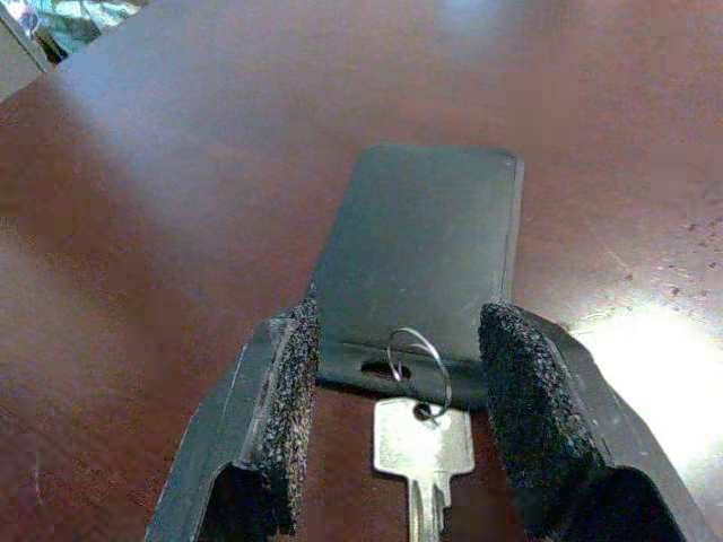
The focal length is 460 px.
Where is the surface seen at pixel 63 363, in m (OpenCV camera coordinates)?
(-0.101, 0.033, 0.154)

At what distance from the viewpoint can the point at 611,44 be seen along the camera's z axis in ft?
0.692

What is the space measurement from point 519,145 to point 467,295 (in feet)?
0.252

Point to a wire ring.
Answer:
(419, 358)

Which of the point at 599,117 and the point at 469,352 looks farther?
the point at 599,117

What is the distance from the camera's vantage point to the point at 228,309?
0.510 ft

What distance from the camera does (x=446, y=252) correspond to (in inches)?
5.82

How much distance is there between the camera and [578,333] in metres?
0.129

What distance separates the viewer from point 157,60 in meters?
0.289

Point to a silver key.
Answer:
(421, 453)

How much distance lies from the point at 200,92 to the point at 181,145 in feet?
0.152

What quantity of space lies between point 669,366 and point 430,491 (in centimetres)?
7.2

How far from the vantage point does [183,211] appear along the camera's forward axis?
192mm

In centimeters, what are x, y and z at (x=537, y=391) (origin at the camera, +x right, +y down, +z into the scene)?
(3.0, 2.1, 7.7)

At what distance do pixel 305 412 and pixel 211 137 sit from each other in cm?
17.4

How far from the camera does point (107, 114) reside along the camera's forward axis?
10.16 inches

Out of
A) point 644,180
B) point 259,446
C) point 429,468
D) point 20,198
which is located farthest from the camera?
point 20,198

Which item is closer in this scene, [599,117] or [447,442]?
[447,442]

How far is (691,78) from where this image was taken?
18.9 centimetres
